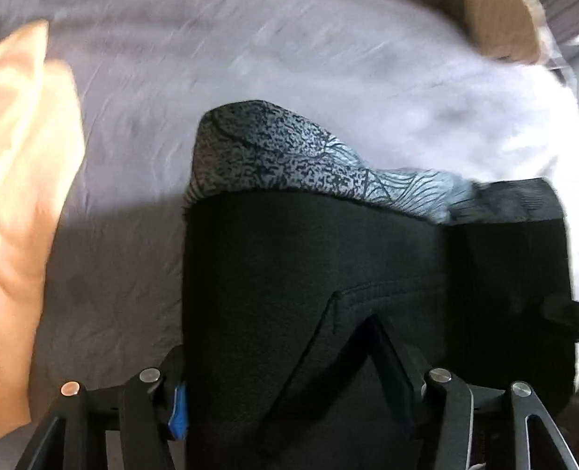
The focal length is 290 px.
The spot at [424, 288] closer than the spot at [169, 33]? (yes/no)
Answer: Yes.
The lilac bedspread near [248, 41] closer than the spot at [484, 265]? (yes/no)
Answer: No.
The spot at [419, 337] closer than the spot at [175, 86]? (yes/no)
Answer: Yes.
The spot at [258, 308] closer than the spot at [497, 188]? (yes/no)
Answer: Yes.
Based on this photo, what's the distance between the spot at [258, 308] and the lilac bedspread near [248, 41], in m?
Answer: 0.210 metres.
